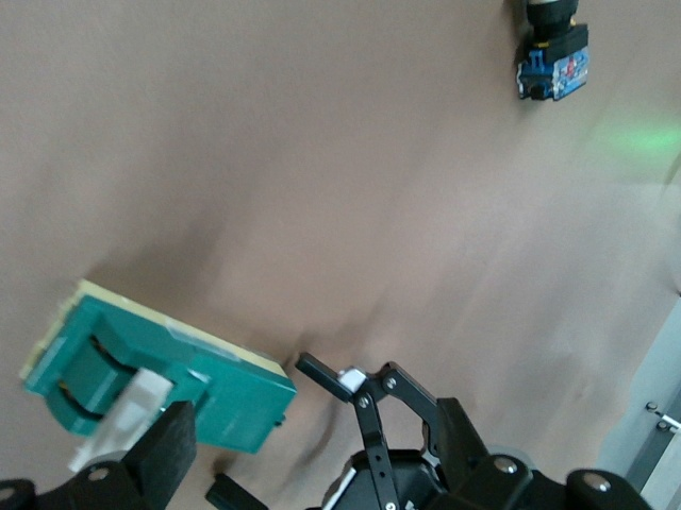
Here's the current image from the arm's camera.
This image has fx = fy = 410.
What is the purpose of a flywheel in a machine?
A flywheel stores rotational energy and helps to keep the speed of a machine steady.

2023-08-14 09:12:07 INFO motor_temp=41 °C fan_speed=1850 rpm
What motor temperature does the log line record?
41 °C

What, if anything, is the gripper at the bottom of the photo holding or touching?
Possibly a translucent whitish piece

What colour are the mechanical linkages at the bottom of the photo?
The mechanical linkages are mainly black.

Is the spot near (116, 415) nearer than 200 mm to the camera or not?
yes

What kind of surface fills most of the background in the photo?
It is a plain, smooth grey-brown surface.

